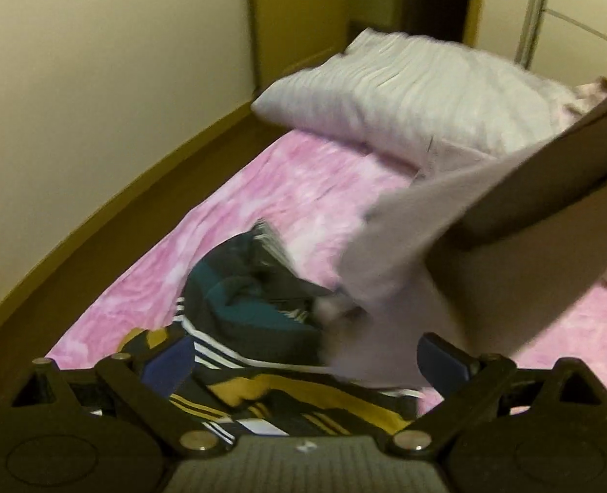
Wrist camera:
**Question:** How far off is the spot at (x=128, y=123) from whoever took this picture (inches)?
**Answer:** About 51.4 inches from the camera.

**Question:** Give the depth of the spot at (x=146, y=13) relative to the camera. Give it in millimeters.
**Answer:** I'd say 1106 millimeters.

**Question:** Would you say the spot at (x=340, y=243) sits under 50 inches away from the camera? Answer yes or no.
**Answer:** yes

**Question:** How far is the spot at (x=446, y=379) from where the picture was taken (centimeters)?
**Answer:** Approximately 10.7 centimeters.

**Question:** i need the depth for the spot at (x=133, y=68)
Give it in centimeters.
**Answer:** I'd say 120.0 centimeters.

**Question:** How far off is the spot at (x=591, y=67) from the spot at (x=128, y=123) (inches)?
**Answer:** Estimated: 86.4 inches.

